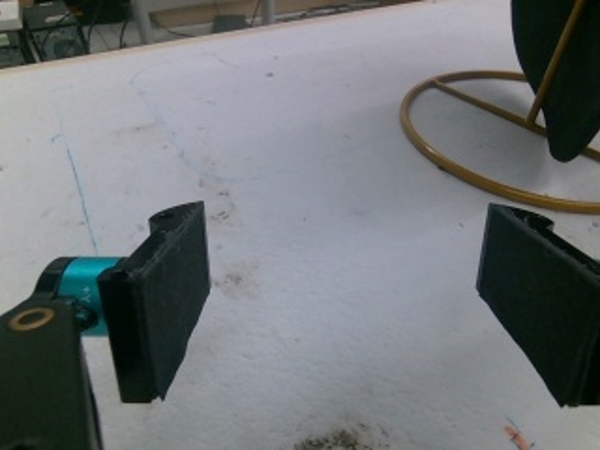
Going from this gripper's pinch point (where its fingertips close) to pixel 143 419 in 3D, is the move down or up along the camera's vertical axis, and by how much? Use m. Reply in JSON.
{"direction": "down", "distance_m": 0.058}

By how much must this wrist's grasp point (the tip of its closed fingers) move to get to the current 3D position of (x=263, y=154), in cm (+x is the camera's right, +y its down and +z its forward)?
(-3.4, -4.4, 13.1)

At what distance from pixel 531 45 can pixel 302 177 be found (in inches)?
6.64

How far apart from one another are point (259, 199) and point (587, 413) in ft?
0.518

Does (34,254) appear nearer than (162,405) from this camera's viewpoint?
No

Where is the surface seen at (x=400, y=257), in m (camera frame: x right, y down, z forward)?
(0.045, 0.015, 0.180)

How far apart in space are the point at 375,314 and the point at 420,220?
0.210ft

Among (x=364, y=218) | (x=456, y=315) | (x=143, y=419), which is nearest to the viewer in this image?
(x=143, y=419)

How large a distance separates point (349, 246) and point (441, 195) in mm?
65

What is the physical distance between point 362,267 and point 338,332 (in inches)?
1.40

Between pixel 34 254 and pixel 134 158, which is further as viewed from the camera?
pixel 134 158

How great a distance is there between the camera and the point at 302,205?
20.7 centimetres

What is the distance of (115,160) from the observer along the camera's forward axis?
9.27 inches

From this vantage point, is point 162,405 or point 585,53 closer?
point 162,405

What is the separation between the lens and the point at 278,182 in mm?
221

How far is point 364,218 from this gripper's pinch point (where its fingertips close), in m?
0.090

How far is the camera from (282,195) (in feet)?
0.697

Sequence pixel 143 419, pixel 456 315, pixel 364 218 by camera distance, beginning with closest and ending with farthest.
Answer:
1. pixel 143 419
2. pixel 456 315
3. pixel 364 218

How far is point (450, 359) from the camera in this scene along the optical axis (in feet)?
0.466

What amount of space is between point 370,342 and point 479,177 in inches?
4.84

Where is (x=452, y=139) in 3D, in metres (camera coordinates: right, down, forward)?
(0.098, -0.055, 0.259)

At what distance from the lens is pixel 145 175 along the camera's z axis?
0.739ft

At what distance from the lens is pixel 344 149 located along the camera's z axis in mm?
249

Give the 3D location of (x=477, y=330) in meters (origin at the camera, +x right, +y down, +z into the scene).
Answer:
(0.067, 0.040, 0.151)

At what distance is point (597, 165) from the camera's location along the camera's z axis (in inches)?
9.39

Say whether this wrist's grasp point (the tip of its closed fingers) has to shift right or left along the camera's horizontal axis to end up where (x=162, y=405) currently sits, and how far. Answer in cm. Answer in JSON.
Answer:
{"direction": "left", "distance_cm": 5.6}

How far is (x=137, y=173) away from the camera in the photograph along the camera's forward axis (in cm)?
22.6
